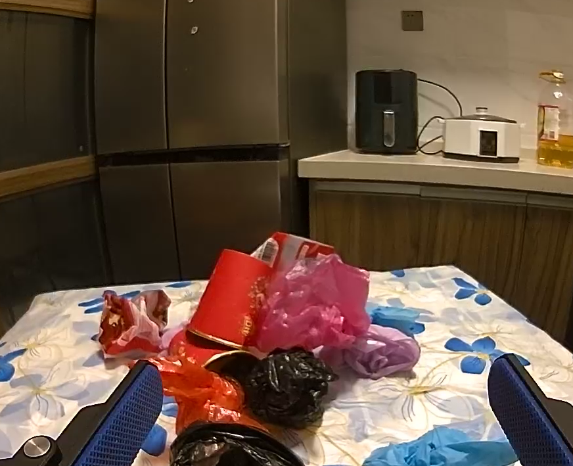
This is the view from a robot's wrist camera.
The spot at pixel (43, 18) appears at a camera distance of 104.1 cm.
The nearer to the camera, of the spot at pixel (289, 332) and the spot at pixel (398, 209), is the spot at pixel (289, 332).
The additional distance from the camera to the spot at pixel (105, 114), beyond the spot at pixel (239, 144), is 17.5 cm.
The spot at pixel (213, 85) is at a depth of 103.8 cm.
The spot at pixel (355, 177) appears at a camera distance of 107.7 cm.
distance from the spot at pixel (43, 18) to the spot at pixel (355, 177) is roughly 119.4 cm
